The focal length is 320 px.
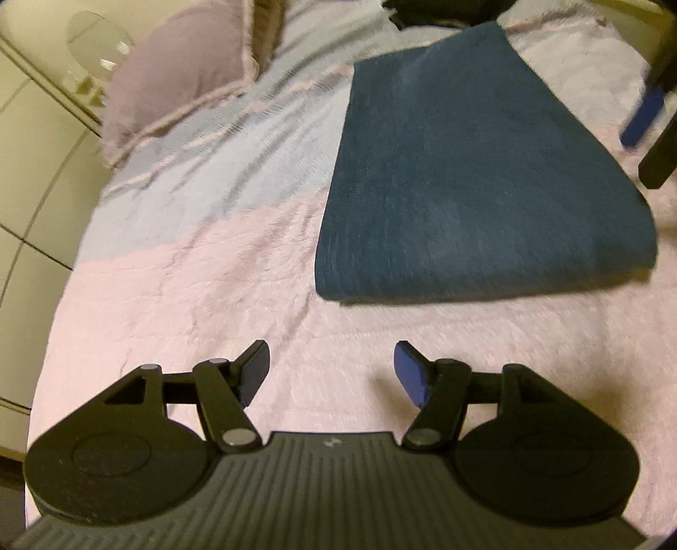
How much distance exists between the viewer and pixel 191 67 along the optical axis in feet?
2.016

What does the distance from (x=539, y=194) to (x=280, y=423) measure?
11.72 inches

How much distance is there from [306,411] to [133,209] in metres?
0.663

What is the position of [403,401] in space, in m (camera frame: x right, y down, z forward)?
(0.050, 0.094, 0.226)

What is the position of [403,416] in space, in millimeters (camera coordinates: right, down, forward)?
(50, 105, 221)

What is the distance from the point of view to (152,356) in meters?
0.395

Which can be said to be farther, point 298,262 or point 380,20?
point 380,20

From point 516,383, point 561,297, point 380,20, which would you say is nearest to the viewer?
point 516,383

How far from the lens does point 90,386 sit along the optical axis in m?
0.449

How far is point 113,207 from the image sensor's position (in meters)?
0.726

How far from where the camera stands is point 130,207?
656 mm

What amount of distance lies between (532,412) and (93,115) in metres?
2.150

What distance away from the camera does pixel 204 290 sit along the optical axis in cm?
39.4

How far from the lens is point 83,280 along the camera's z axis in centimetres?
66.8

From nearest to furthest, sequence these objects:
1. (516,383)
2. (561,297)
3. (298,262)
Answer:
(516,383) → (561,297) → (298,262)

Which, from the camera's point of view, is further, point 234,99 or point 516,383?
point 234,99

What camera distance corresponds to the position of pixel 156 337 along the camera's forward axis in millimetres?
405

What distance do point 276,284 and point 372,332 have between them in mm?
134

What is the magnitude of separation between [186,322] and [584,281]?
43.6 cm

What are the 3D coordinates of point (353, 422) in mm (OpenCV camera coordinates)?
(12, 118, 241)

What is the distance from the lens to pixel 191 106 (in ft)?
2.212

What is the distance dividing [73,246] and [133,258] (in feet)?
4.094

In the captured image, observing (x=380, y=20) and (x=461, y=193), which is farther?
(x=380, y=20)
